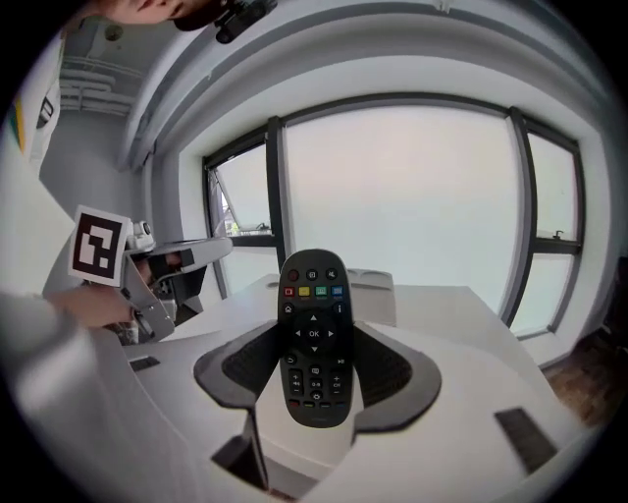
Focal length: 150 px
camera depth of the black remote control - 0.10 meters
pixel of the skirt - no skirt in this image
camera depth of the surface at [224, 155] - 1.07 meters
